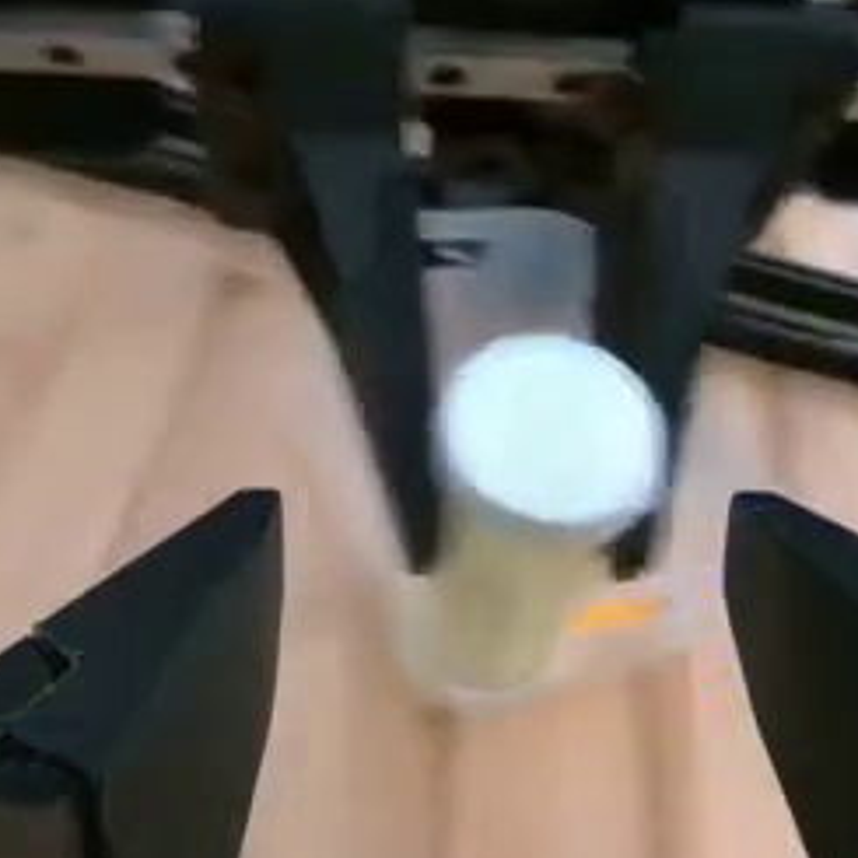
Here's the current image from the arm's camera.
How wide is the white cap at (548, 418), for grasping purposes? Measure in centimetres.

2.8

